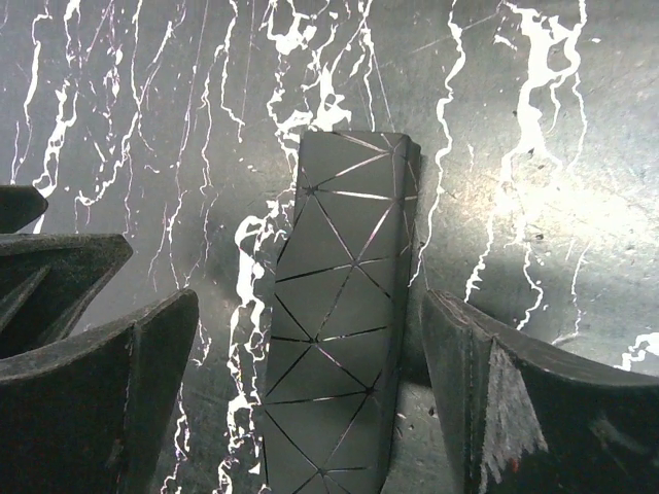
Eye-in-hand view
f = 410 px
Behind pixel (475, 312), at a greater camera distance, sits pixel (192, 388), by 13 cm.
The distance from the camera to pixel (130, 464) comes out to 10 cm.
Of the two, pixel (43, 55) and pixel (620, 204), the farther is pixel (43, 55).
The distance between the lens and pixel (74, 369) is 8 cm.
